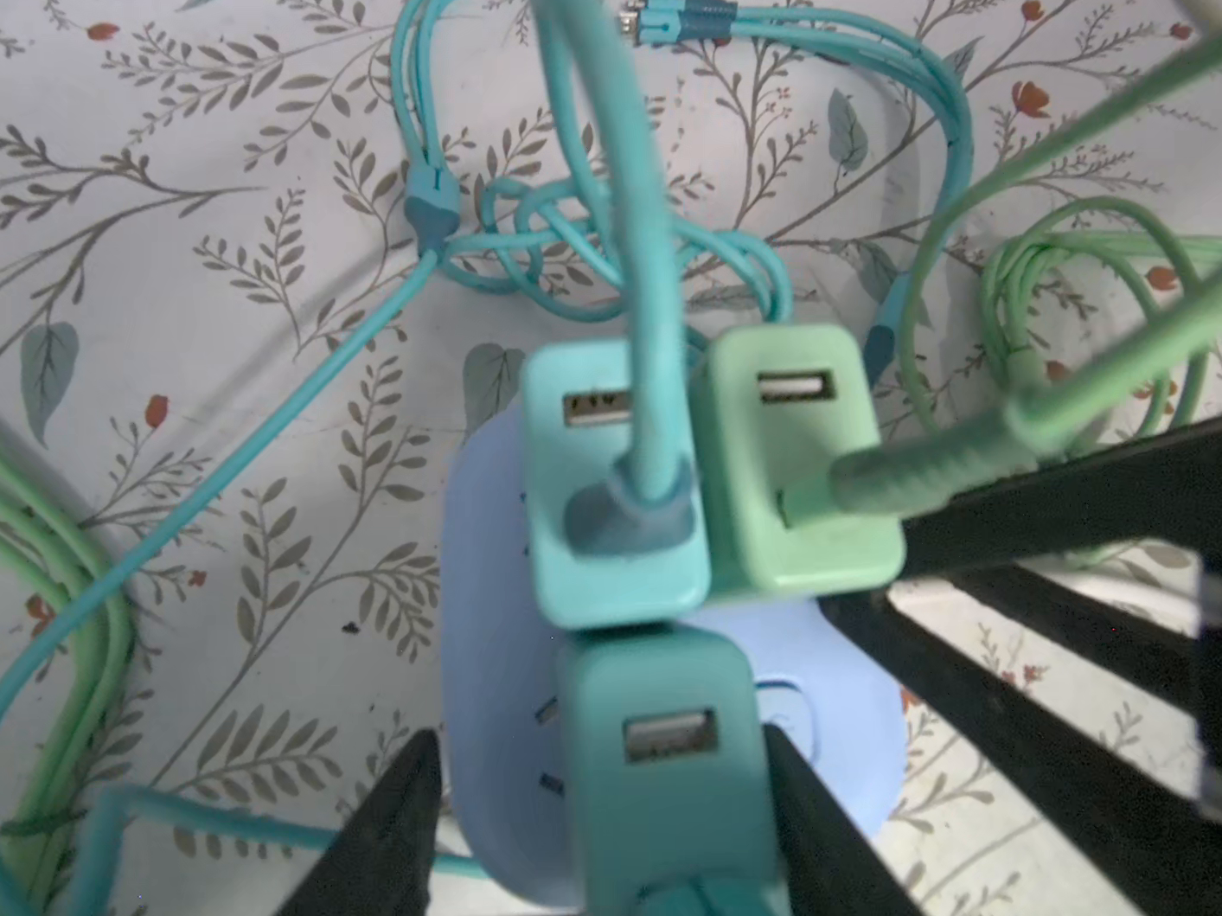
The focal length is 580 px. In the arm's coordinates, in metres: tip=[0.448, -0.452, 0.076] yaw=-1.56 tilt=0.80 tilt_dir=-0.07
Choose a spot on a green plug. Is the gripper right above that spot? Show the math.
Green plug: pixel (780, 390)
Where the gripper would land: (588, 764)
Error right in the picture: about 0.028 m
Error up in the picture: about 0.051 m
Picture right, in the arm's axes = (cos(yaw), sin(yaw)) = (cos(-1.56), sin(-1.56)) = (0.011, -1.000)
Picture up, in the arm's axes = (-sin(yaw), cos(yaw)) = (1.000, 0.011)
Move = error right * picture right + error up * picture up = 0.028 * (0.011, -1.000) + 0.051 * (1.000, 0.011) = (0.051, -0.027) m
Target = tip + move = (0.448, -0.452) + (0.051, -0.027) = (0.499, -0.479) m
Length of the move = sqrt(0.051^2 + (-0.027)^2) = 0.058 m
Lined up (within 0.02 m)? 0.058 >= 0.02, so no
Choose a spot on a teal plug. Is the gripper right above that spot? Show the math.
Teal plug: pixel (619, 573)
Where the gripper would land: (588, 764)
Error right in the picture: about 0.003 m
Error up in the picture: about 0.025 m
Picture right, in the arm's axes = (cos(yaw), sin(yaw)) = (cos(-1.56), sin(-1.56)) = (0.011, -1.000)
Picture up, in the arm's axes = (-sin(yaw), cos(yaw)) = (1.000, 0.011)
Move = error right * picture right + error up * picture up = 0.003 * (0.011, -1.000) + 0.025 * (1.000, 0.011) = (0.025, -0.003) m
Target = tip + move = (0.448, -0.452) + (0.025, -0.003) = (0.473, -0.455) m
Length of the move = sqrt(0.025^2 + (-0.003)^2) = 0.025 m
Lined up (within 0.02 m)? 0.025 >= 0.02, so no
